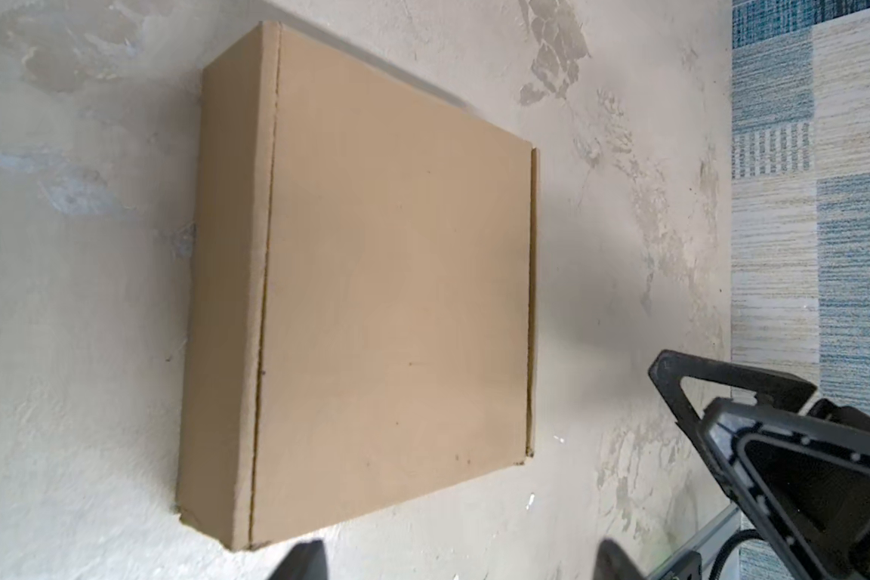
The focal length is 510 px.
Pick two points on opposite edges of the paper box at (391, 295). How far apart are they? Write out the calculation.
True size ~ 15.3 cm
Opposite edges: (191, 283), (534, 305)
Size in the image = sqrt((534 - 191)**2 + (305 - 283)**2) = 344 px
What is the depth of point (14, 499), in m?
0.150
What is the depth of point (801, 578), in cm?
18.2
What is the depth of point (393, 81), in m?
0.196
